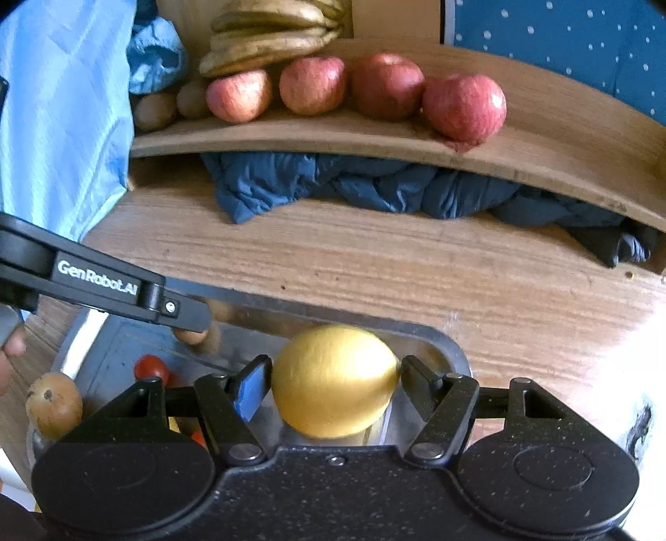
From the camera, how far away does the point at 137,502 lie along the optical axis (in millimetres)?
35

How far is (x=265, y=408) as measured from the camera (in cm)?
17.8

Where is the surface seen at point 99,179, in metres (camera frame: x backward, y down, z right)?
(-0.269, -0.127, -0.277)

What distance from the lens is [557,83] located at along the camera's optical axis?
19.3cm

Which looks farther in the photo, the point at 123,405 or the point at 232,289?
the point at 232,289

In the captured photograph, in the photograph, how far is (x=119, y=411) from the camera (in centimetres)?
6.4

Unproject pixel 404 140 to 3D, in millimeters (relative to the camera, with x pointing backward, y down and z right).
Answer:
(-223, -117, 54)

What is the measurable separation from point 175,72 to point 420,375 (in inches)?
15.07

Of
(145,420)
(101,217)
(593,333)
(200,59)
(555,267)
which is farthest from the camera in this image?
(101,217)

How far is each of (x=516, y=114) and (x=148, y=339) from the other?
388 millimetres

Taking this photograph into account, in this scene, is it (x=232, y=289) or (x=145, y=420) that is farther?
(x=232, y=289)

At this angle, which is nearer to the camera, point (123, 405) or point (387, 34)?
point (123, 405)

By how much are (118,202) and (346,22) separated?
1.174 feet

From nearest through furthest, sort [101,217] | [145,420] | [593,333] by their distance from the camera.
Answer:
[145,420]
[593,333]
[101,217]

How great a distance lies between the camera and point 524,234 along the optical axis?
0.244 meters

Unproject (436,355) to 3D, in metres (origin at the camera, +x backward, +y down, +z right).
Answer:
(-0.177, 0.040, 0.060)

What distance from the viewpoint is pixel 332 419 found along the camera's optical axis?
11.7cm

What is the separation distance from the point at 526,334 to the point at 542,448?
16.6cm

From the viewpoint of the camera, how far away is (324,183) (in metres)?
0.272

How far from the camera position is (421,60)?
9.07 inches

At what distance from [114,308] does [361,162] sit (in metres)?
0.213

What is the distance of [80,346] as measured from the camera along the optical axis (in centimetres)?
19.6

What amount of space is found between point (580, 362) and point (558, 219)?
0.136 m
